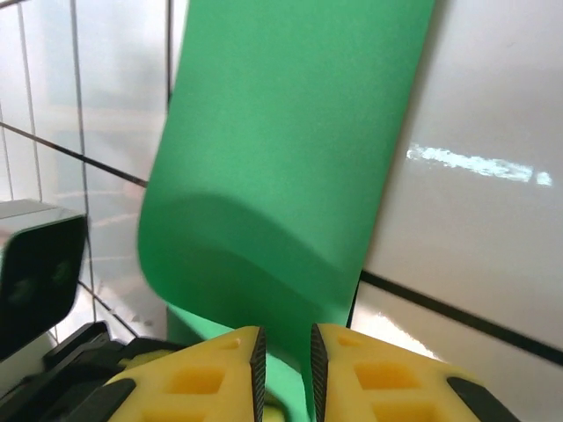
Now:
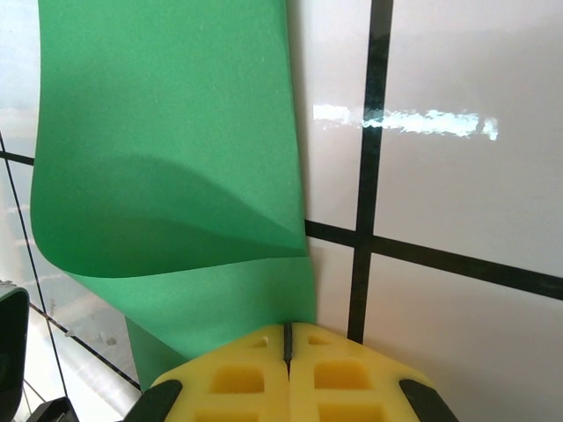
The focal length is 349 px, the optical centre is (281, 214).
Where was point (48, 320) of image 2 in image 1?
[94, 298]
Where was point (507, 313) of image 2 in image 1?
[446, 339]
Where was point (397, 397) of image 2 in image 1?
on the gripper
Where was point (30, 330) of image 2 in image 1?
[75, 303]
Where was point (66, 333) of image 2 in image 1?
[108, 311]
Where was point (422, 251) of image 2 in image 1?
[395, 287]
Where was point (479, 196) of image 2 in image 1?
[435, 256]
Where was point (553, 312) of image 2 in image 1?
[475, 342]
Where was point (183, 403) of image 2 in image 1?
on the gripper
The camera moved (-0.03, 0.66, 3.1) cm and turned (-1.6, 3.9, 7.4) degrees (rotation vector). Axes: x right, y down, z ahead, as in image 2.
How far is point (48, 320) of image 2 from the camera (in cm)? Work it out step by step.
Same point in image 1: (94, 298)
Lens distortion: small
Corrected for the turn = (94, 298) rotated by (1.6, -3.9, -7.4) degrees = (76, 316)
Parallax in x = 76 − 48 = 28 px
Pixels from centre = 76 − 281 = -205 px
Depth = (focal length × move right − pixels from centre × move ahead) ÷ parallax = (349 × (-0.03) − (-205) × 3.1) ÷ 28 = (-10.47 − (-635.5)) ÷ 28 = 625.03 ÷ 28 = 22.3 cm
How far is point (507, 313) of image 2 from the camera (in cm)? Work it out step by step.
Same point in image 1: (446, 339)
Lens distortion: small
Corrected for the turn = (446, 339) rotated by (1.6, -3.9, -7.4) degrees = (430, 305)
Parallax in x = 430 − 507 = -77 px
Pixels from centre = 430 − 281 = 149 px
Depth = (focal length × move right − pixels from centre × move ahead) ÷ parallax = (349 × (-0.03) − 149 × 3.1) ÷ (-77) = (-10.47 − 461.9) ÷ (-77) = -472.37 ÷ (-77) = 6.1 cm
